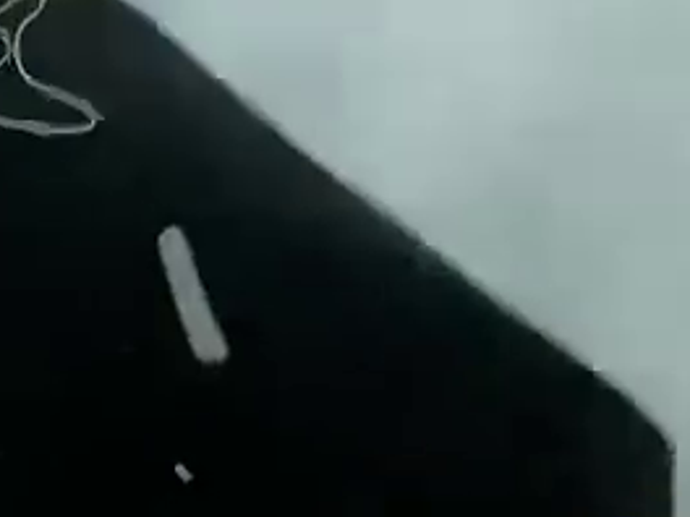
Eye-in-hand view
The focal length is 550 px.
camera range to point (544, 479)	36.2 centimeters
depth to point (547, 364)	53.6 centimeters
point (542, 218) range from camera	59.2 centimeters
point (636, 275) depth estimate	54.1 centimeters
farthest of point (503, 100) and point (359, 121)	point (359, 121)
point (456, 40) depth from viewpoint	61.8 centimeters
